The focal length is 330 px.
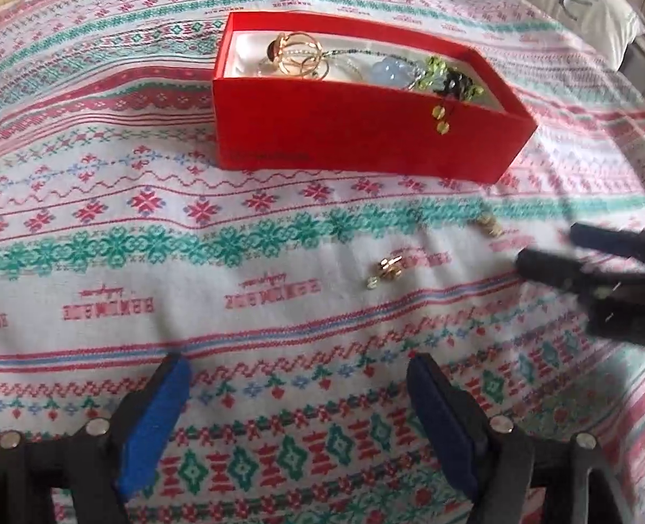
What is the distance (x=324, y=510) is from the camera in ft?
0.30

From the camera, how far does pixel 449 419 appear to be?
7.9 centimetres

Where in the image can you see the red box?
(365, 131)

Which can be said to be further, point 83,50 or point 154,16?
point 154,16

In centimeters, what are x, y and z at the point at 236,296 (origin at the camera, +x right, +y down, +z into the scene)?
(-3.5, 1.4, 13.3)

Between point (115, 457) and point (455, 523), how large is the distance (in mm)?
120

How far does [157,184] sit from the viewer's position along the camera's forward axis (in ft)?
0.47

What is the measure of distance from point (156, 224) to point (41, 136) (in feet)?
0.39

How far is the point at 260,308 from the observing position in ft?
0.43

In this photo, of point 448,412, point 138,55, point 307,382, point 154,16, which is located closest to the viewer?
point 448,412

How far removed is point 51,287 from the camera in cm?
10.4

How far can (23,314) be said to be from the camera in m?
0.10

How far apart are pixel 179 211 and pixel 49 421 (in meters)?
0.11

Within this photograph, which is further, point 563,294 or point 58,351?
point 563,294

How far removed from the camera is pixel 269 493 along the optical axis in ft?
0.30

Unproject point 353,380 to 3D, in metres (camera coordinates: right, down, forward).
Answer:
(0.012, 0.046, 0.124)

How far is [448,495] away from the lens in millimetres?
100

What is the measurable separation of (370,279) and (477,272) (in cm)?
6.2
